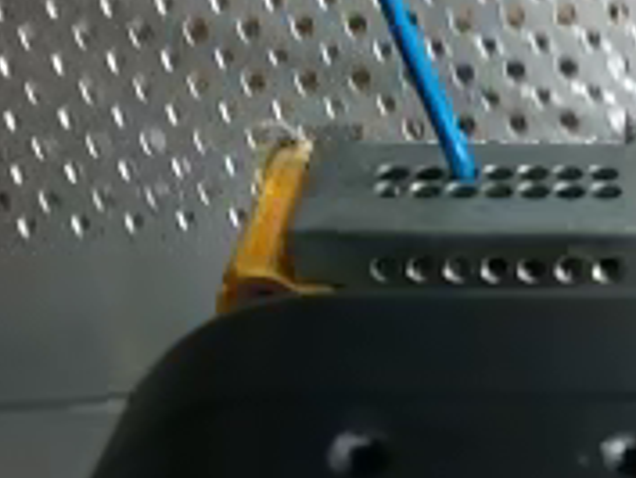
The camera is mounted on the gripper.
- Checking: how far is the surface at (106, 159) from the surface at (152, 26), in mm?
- 54 millimetres
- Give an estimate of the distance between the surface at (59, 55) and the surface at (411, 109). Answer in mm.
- 133 millimetres
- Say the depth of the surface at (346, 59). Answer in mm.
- 412 millimetres
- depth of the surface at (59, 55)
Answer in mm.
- 423 millimetres
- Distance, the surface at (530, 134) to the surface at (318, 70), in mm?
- 85 millimetres
